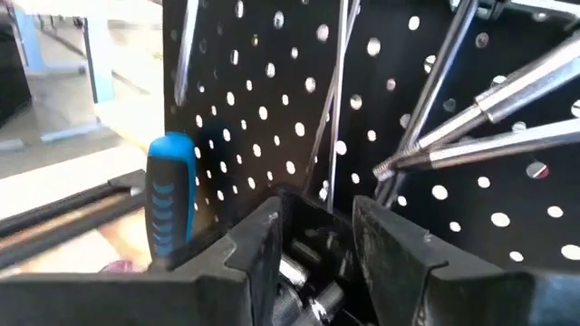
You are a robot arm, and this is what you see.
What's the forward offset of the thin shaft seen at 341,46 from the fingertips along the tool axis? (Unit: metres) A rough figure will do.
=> roughly 0.05 metres
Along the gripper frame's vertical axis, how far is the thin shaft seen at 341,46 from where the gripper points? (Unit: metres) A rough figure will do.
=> up 0.06 metres
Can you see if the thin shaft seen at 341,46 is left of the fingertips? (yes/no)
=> no
